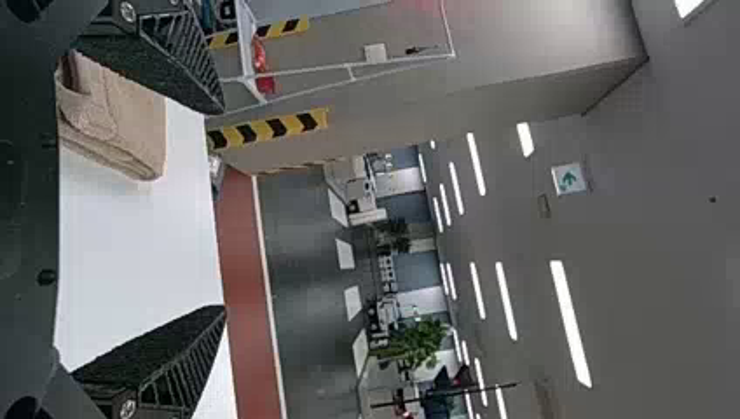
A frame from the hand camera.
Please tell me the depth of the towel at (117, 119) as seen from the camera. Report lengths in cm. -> 37 centimetres
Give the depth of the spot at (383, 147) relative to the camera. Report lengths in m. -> 2.93 metres
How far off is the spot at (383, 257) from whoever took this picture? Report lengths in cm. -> 1031 centimetres
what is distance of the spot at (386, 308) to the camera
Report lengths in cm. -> 950 centimetres
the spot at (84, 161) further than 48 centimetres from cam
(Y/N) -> N
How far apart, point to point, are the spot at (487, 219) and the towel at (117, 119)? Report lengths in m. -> 6.59 metres
